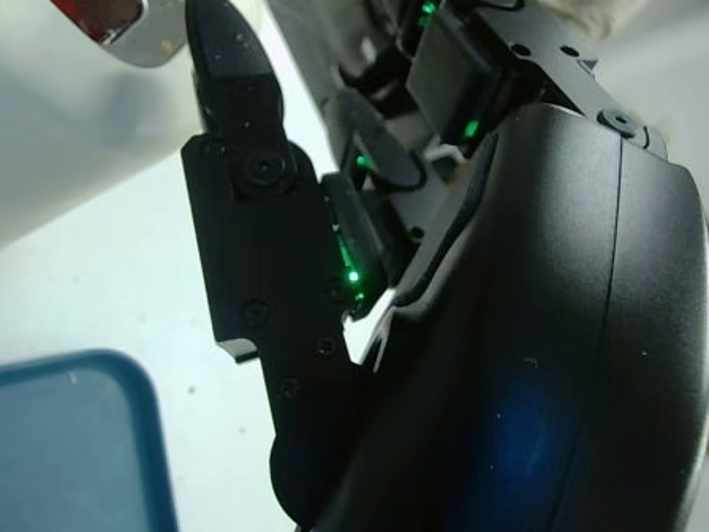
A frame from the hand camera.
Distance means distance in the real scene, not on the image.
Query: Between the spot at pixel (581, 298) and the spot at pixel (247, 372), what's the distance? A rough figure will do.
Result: Roughly 0.32 meters in a straight line.
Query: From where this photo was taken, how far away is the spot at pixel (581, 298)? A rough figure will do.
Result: Roughly 0.06 meters.
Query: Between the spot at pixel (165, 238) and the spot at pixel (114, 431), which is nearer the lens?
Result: Closer: the spot at pixel (114, 431)
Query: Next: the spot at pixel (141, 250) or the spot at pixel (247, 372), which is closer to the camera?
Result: Looks like the spot at pixel (141, 250).
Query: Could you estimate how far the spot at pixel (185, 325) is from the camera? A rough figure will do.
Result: Maybe 0.31 meters.
